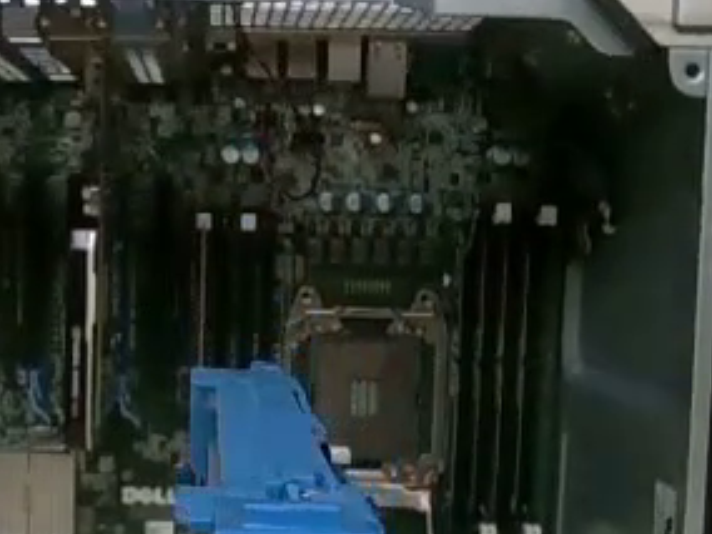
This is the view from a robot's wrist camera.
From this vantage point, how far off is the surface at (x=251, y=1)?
Approximately 0.318 m.
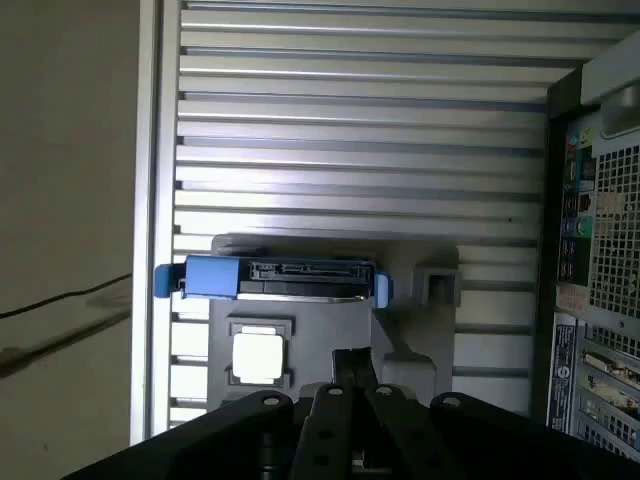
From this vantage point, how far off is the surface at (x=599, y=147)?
Approximately 0.286 m.
